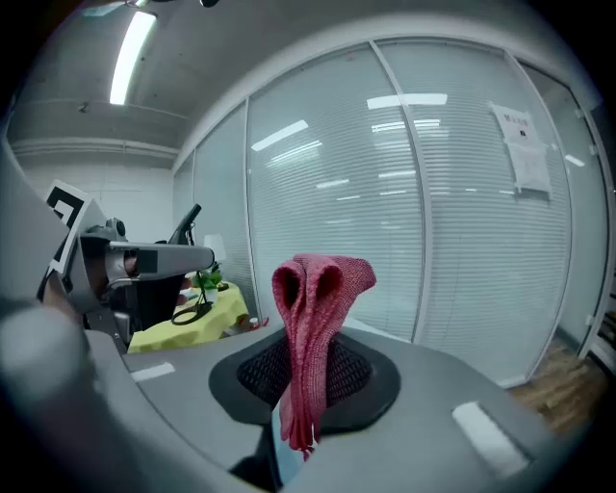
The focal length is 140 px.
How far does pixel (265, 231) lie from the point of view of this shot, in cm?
Its depth is about 100.3 centimetres.

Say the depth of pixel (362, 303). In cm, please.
About 77.7 centimetres.

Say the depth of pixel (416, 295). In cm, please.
63.4 centimetres, roughly.

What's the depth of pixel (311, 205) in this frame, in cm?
Maybe 81.4 centimetres.

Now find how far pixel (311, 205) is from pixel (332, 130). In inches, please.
My estimate is 17.7 inches.

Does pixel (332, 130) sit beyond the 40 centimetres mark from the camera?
Yes.

